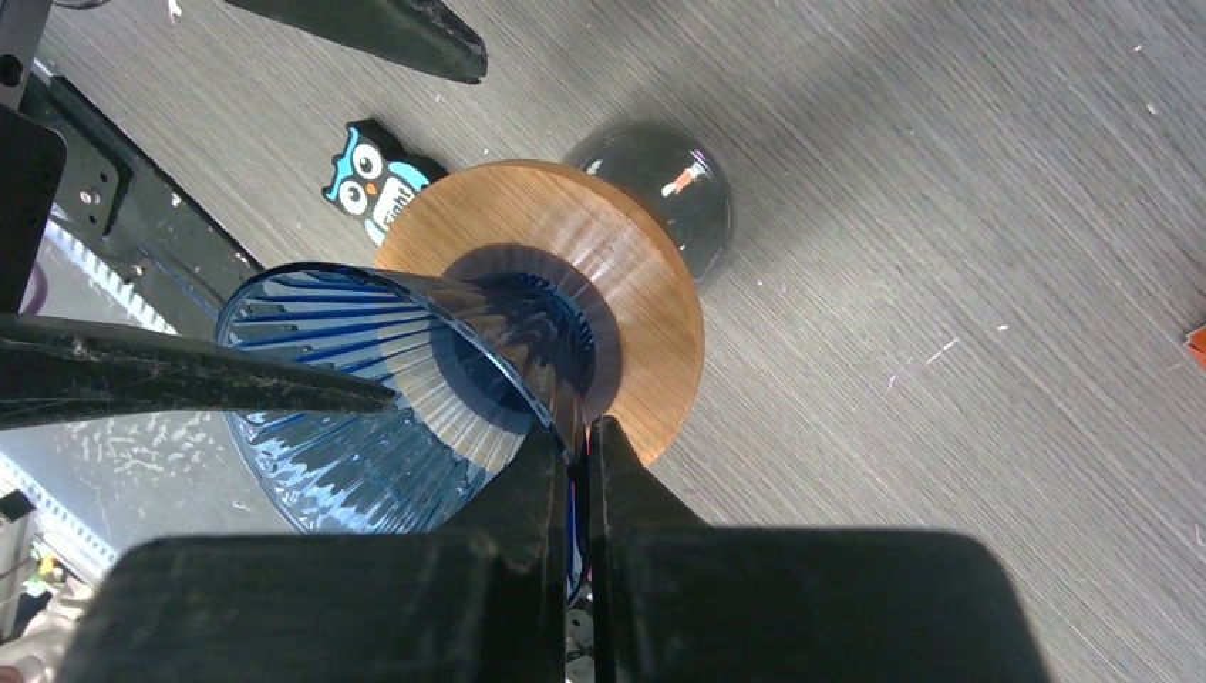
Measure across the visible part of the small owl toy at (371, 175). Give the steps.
Actual size ~ 4.9 cm
Endpoints: (341, 209), (401, 144)
Size in pixels = sqrt((401 - 341)**2 + (209 - 144)**2) = 88 px
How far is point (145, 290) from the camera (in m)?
0.440
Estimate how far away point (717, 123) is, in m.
0.265
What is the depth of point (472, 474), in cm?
16.6
